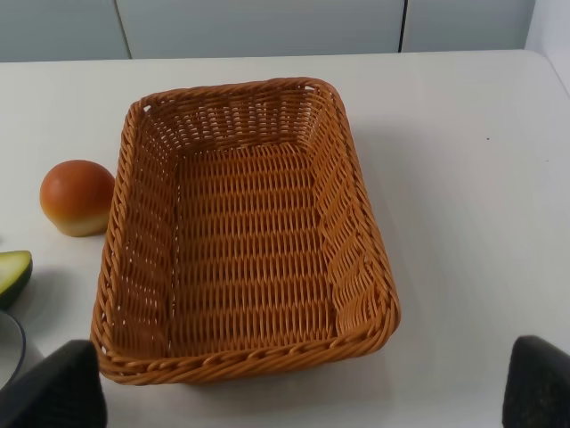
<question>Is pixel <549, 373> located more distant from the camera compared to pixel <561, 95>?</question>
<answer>Nope</answer>
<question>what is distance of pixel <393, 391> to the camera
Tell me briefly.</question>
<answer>The camera is separated from pixel <393, 391> by 14.9 inches.</answer>
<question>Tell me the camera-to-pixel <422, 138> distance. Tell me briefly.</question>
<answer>In camera coordinates, pixel <422, 138> has a depth of 21.3 inches.</answer>
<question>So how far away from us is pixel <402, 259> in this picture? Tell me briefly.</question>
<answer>Pixel <402, 259> is at a depth of 17.7 inches.</answer>
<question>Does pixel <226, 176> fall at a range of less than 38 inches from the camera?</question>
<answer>Yep</answer>
